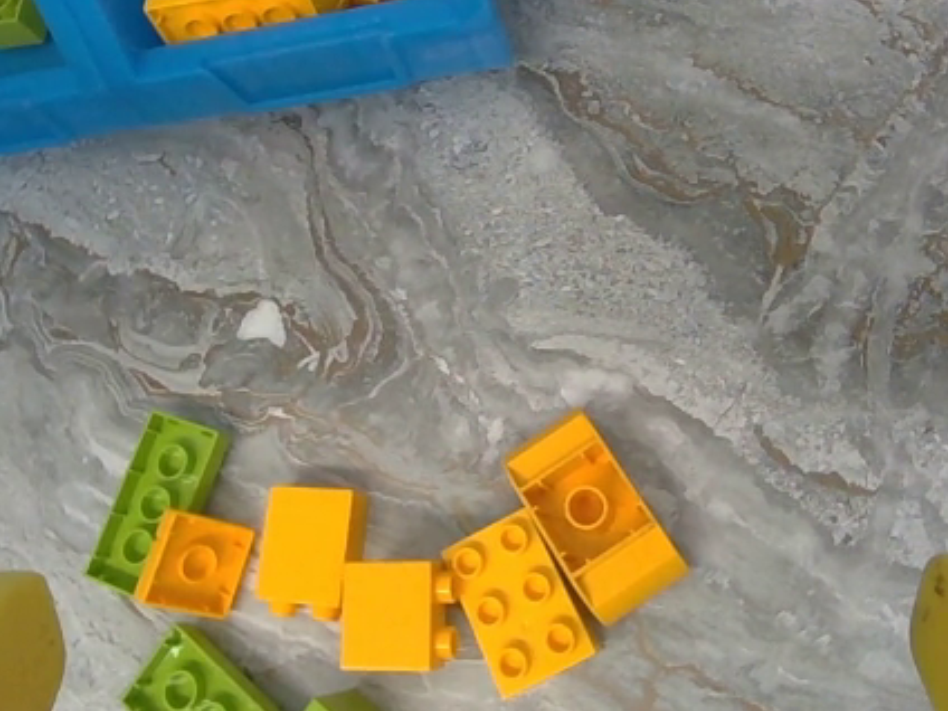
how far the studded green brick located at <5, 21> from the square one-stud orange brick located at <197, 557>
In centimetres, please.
About 27.3 centimetres apart.
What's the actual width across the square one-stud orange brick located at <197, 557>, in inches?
1.3 inches
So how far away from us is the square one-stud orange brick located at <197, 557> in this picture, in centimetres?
It's about 30.3 centimetres away.
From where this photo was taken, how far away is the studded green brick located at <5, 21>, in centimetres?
That's 40.9 centimetres.
